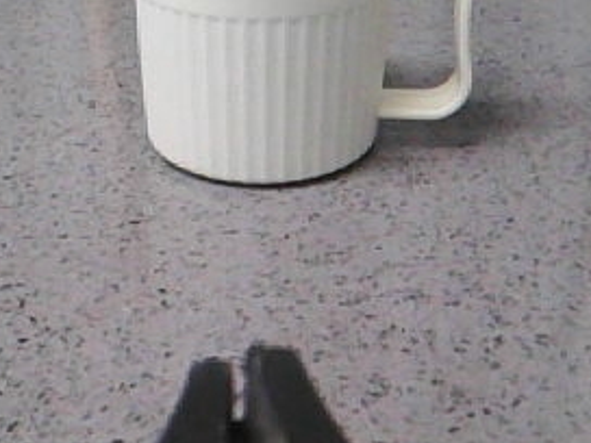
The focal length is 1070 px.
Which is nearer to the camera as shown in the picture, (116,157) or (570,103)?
(116,157)

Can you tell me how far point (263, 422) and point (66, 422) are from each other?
0.484 feet

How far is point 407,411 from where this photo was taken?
9.48 inches

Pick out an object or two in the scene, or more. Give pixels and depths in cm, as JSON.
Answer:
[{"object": "cup", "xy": [263, 1], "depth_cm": 29.1}]

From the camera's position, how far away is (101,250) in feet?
0.959

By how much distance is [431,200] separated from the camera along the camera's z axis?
1.055ft

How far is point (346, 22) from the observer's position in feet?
0.997

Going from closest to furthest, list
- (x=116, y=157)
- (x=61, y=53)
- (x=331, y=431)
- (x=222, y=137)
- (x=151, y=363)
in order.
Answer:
(x=331, y=431) < (x=151, y=363) < (x=222, y=137) < (x=116, y=157) < (x=61, y=53)

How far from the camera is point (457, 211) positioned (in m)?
0.315

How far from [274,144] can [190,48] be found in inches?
1.50

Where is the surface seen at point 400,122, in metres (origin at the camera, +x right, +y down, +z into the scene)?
(0.036, -0.034, 0.366)

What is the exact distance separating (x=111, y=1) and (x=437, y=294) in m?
0.249

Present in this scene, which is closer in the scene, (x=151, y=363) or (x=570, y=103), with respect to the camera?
(x=151, y=363)

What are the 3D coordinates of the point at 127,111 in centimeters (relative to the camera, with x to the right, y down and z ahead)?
(-5.9, -3.8, 37.0)

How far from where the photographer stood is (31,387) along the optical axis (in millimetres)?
244

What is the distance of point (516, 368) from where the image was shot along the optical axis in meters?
0.255

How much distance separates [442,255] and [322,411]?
201mm

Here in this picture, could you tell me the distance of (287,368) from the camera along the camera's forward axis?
4.37 inches
